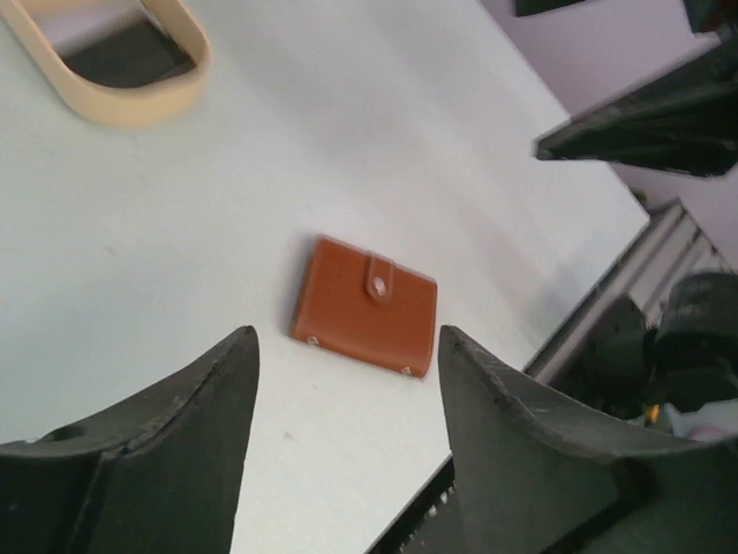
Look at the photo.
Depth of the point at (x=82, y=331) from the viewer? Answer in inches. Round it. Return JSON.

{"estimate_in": 11}

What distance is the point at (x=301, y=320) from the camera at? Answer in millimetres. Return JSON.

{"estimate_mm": 335}

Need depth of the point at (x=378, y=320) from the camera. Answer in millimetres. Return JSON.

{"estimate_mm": 360}

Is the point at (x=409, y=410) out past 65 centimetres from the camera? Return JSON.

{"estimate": false}

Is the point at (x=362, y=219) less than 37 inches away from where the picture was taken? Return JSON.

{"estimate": true}

